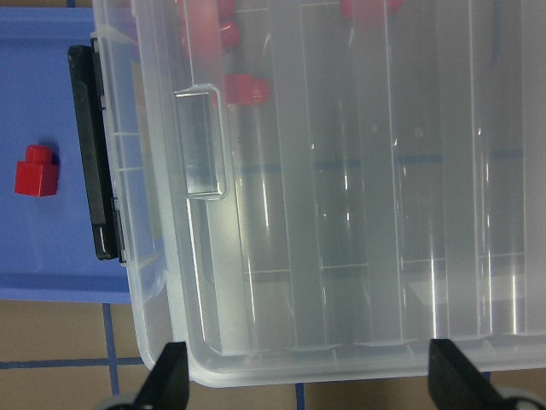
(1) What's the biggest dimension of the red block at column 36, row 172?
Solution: around 2.4 in
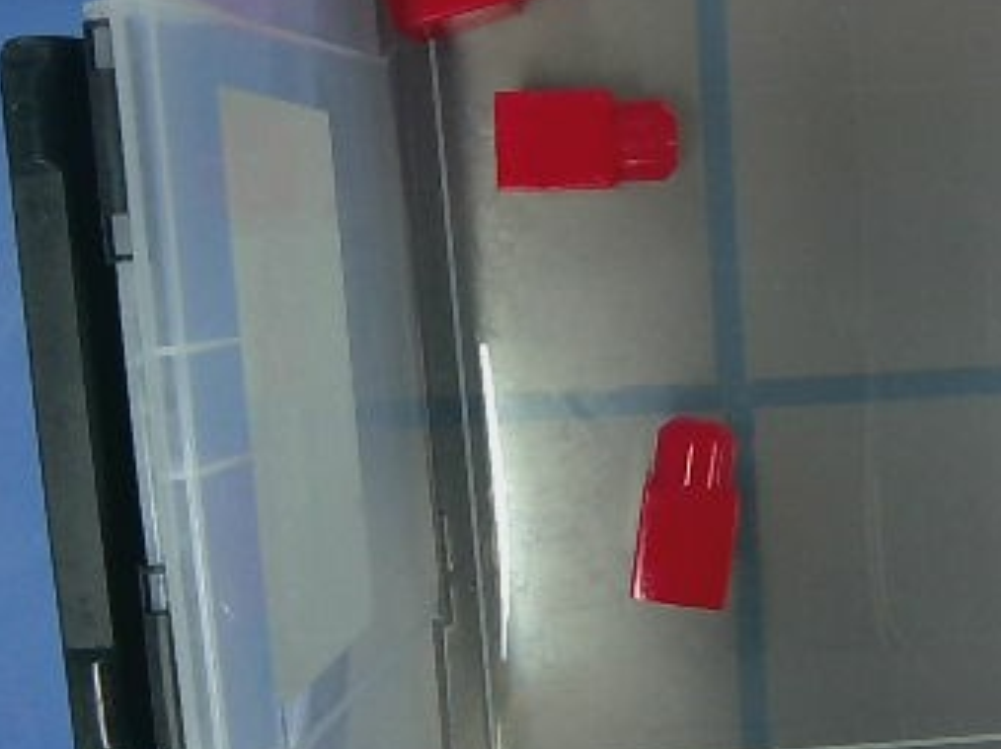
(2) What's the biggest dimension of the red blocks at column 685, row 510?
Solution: around 2.4 in
